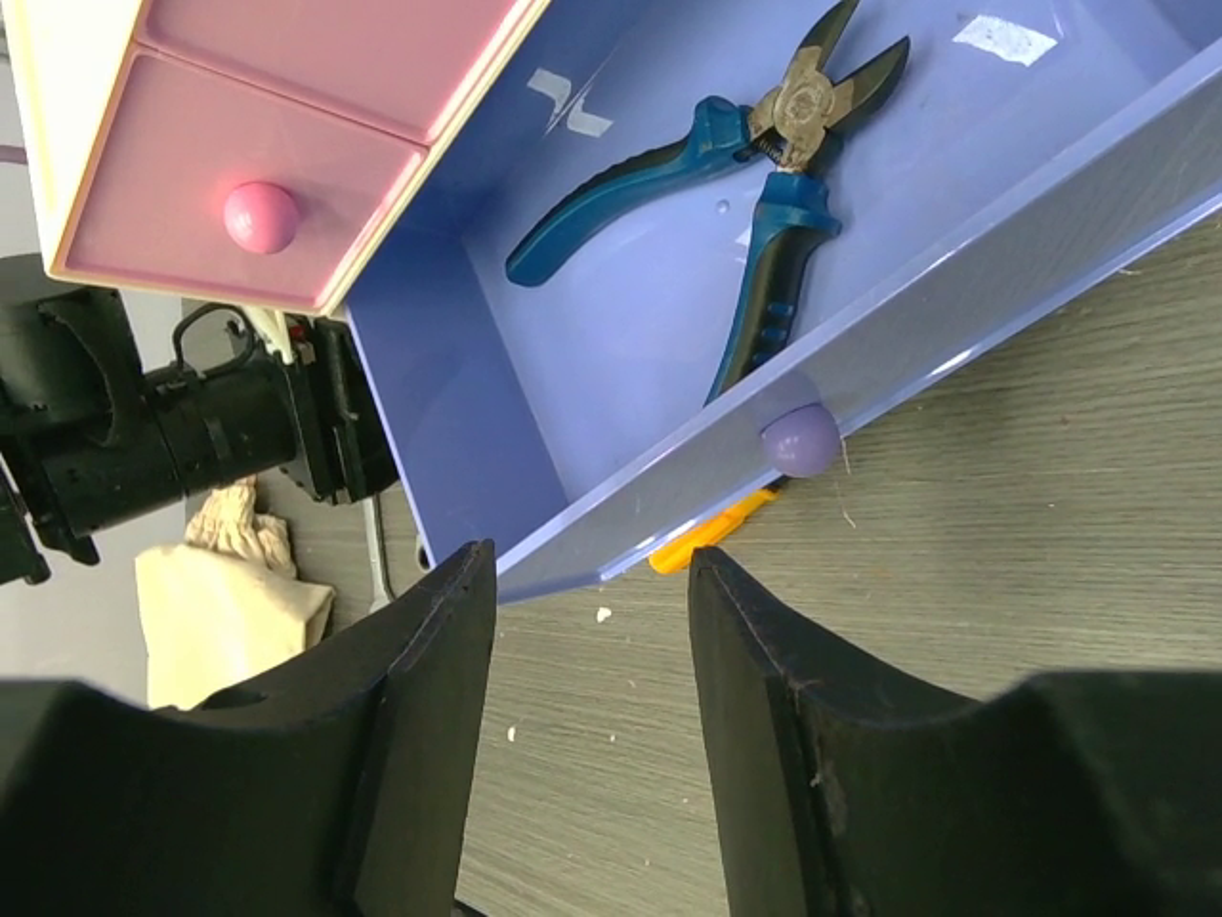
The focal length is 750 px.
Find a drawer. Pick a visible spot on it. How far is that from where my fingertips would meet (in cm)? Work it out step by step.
Where the fingertips would meet: pixel (589, 557), depth ~ 14.9 cm
Drawer: pixel (197, 134), depth ~ 18.3 cm
Forward = object depth - fingertip depth = 18.3 - 14.9 = 3.4 cm
Right of the fingertips ~ -9.7 cm
Down from the fingertips ~ -10.0 cm
Distance = sqrt(forward**2 + right**2 + down**2) = sqrt(3.4**2 + (-9.7)**2 + (-10.0)**2) = 14.3 cm
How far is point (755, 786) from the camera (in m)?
0.08
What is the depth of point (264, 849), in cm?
5.5
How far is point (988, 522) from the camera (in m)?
0.27
